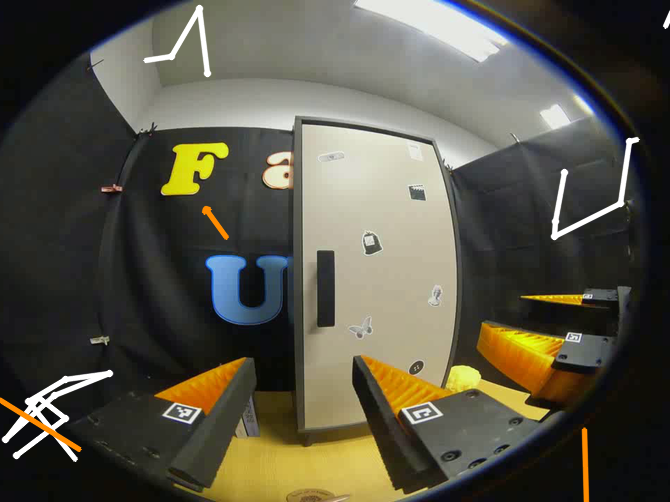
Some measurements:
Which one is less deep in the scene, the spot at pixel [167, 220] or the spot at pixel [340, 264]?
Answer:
spot at pixel [340, 264]
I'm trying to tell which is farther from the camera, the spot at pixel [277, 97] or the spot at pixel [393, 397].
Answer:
spot at pixel [277, 97]
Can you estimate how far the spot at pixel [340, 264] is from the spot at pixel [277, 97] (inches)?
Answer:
58.1
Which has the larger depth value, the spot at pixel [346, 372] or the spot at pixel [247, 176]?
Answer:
spot at pixel [247, 176]
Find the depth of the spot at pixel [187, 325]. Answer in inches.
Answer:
26.4
